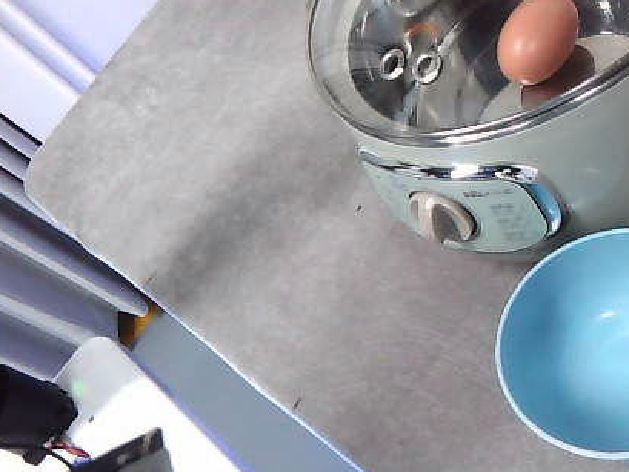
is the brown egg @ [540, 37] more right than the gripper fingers Yes
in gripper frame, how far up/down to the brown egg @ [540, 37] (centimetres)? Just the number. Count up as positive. 8
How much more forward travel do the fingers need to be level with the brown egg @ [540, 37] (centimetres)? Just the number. 32
